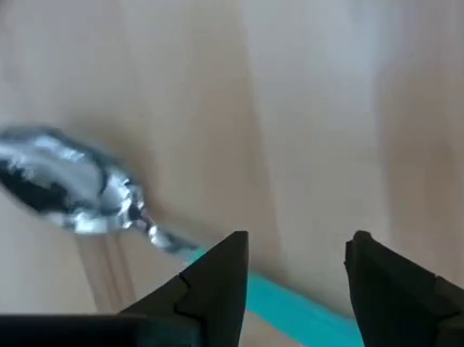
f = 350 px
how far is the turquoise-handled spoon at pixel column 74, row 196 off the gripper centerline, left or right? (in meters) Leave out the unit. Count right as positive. -0.080
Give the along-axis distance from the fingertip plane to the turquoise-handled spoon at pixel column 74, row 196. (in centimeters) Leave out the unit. 2.6
